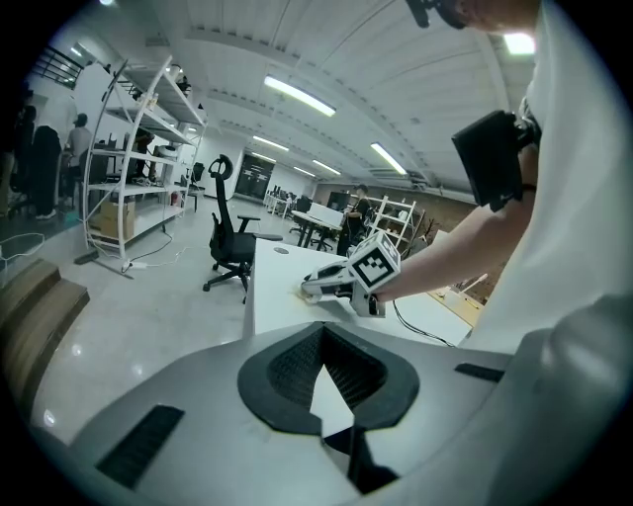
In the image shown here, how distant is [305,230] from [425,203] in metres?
3.461

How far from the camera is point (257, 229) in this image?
135.92 inches

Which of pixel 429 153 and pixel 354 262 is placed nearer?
pixel 354 262

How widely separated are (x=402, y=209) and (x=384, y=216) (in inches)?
22.40

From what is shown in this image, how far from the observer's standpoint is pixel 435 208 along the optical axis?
131.07 inches

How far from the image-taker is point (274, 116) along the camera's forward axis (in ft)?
9.153

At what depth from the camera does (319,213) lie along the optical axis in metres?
2.511

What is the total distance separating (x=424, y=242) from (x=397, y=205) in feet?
4.486

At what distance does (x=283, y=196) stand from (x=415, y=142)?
4.763 meters

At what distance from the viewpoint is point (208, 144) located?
4.160 metres

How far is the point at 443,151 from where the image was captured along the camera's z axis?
79.98 inches

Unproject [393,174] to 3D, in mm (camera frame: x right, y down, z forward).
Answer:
(2184, -2275, 3902)

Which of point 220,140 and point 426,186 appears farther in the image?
point 220,140

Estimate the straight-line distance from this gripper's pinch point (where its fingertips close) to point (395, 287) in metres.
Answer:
0.185

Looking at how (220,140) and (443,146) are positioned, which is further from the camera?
(220,140)

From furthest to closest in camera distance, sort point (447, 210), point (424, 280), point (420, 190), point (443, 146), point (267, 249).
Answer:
point (420, 190) > point (447, 210) > point (443, 146) > point (267, 249) > point (424, 280)

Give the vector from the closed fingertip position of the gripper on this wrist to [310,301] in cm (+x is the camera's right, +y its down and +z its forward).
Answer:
(-2.9, 5.7, 20.1)

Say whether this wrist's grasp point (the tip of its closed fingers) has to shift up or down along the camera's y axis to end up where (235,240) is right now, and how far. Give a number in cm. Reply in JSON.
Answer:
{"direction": "up", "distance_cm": 14.4}

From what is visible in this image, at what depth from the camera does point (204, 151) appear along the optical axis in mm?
4220

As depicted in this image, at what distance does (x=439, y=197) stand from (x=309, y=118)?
387.0 centimetres

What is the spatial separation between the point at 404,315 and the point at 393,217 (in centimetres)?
400.2

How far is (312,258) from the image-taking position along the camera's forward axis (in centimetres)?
57.8

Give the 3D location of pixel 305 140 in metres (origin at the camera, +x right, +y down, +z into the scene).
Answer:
(-0.467, -3.547, 4.164)

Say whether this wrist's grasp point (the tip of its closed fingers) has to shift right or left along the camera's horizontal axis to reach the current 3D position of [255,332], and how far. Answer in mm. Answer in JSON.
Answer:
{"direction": "left", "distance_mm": 101}

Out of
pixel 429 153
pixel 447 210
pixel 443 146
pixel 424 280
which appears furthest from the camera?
pixel 447 210

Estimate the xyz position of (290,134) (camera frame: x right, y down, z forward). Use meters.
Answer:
(-0.928, -3.673, 3.985)

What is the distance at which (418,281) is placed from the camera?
8.72 inches
